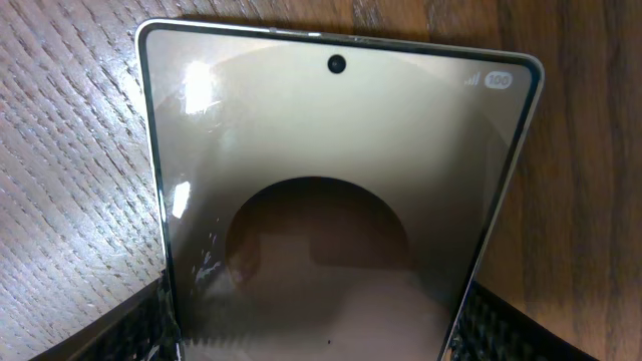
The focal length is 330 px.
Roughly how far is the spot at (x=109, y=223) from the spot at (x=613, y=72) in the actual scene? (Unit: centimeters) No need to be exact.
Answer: 13
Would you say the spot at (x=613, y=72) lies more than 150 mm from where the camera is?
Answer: No.
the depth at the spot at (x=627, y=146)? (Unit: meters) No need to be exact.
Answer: 0.08
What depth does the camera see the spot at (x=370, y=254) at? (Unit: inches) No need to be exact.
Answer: 3
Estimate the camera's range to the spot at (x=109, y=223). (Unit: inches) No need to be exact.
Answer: 3
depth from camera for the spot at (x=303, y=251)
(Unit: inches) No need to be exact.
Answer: 3
